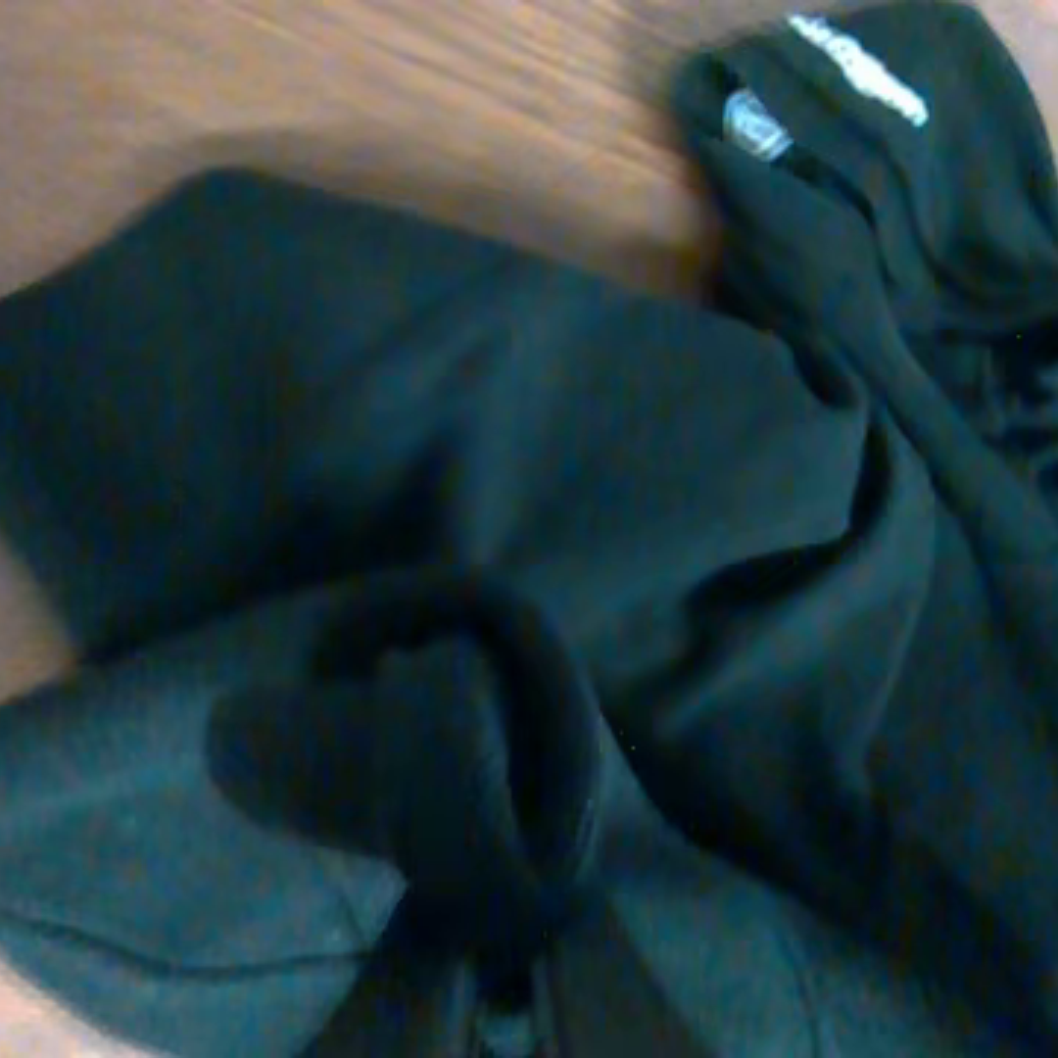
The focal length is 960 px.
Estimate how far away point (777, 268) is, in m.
0.224
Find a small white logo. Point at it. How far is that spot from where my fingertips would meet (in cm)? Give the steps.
Where the fingertips would meet: pixel (505, 869), depth: about 9.5 cm
Small white logo: pixel (756, 133), depth: about 22.4 cm
Ahead = object depth - fingertip depth = 22.4 - 9.5 = 12.9 cm
Right of the fingertips: about 5.8 cm
Down from the fingertips: about -12.7 cm
Total distance = sqrt(ahead^2 + right^2 + down^2) = sqrt(12.9^2 + 5.8^2 + (-12.7)^2) = 19.0 cm
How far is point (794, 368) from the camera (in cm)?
20.6
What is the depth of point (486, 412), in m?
0.188
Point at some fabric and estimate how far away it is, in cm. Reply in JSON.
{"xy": [633, 721], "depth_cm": 21.7}
